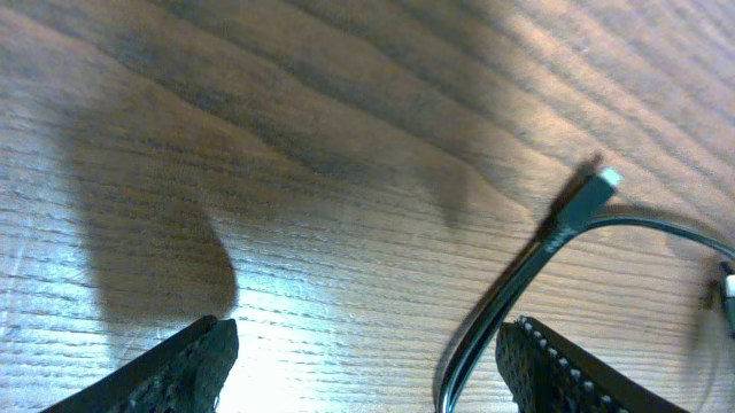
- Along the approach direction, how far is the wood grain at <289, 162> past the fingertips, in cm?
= 2.4
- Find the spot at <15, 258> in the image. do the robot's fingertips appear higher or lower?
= lower
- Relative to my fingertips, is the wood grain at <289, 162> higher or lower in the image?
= higher
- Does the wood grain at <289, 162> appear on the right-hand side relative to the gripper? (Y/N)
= N
